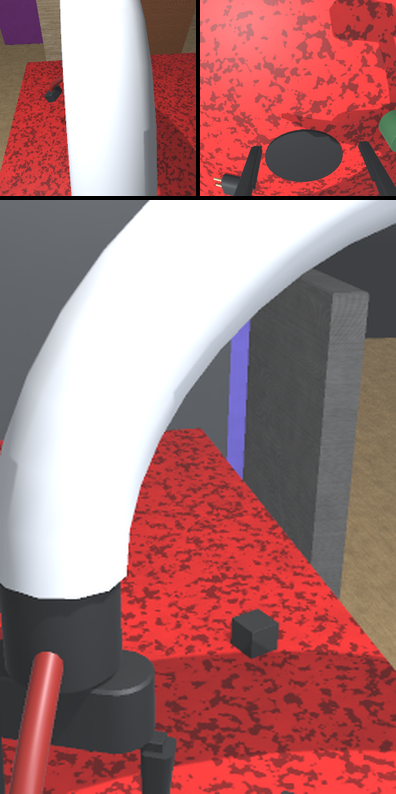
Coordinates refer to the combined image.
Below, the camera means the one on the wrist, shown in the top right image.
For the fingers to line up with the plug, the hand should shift 4.5 inches to the left.
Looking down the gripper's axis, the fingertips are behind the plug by 1.5 inches.
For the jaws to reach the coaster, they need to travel 0.1 inches to the left, 2.6 inches down and 2.1 inches forward.
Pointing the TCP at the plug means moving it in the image down.
